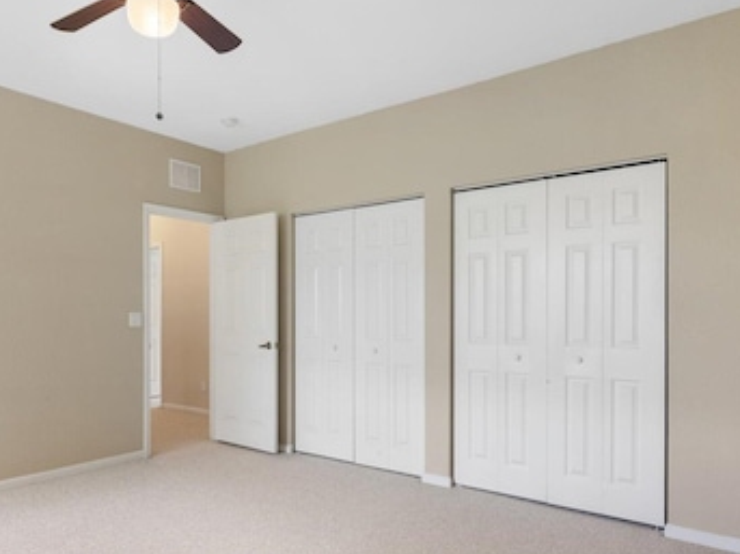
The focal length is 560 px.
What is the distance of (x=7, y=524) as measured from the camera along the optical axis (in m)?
2.85

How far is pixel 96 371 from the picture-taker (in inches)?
159

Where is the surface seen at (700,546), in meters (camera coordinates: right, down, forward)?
(1.68, 1.43, 3.23)

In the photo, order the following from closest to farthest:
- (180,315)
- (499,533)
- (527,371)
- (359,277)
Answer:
1. (499,533)
2. (527,371)
3. (359,277)
4. (180,315)

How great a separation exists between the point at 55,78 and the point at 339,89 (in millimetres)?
1952

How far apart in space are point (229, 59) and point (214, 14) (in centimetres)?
51

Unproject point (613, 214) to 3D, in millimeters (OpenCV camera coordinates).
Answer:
(1375, -347, 3674)

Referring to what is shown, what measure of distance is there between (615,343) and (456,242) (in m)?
1.20

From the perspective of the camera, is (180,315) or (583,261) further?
(180,315)

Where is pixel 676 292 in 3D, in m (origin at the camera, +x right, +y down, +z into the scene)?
(1.61, 0.10, 3.44)

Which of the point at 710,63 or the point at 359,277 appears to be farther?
the point at 359,277

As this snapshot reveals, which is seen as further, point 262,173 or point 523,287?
point 262,173

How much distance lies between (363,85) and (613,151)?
1628mm

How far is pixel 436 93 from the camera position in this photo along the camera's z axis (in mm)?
4312

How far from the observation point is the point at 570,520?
3502 mm

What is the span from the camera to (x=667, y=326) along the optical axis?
346cm

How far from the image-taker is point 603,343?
3.64 meters

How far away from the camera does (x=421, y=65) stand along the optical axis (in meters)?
3.83

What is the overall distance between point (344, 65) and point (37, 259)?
2518mm

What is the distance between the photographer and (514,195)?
4003 millimetres

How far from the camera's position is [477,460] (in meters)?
4.01

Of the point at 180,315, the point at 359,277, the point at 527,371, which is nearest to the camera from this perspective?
the point at 527,371

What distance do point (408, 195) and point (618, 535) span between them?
2544 millimetres
